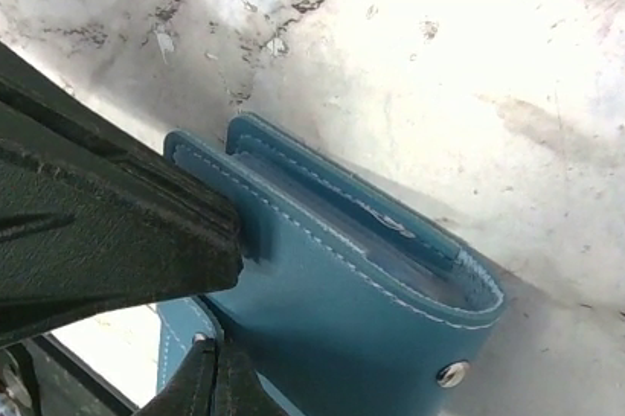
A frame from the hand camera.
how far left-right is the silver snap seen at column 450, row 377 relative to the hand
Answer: Around 0.04 m right.
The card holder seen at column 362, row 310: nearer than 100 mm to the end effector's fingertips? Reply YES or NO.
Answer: YES
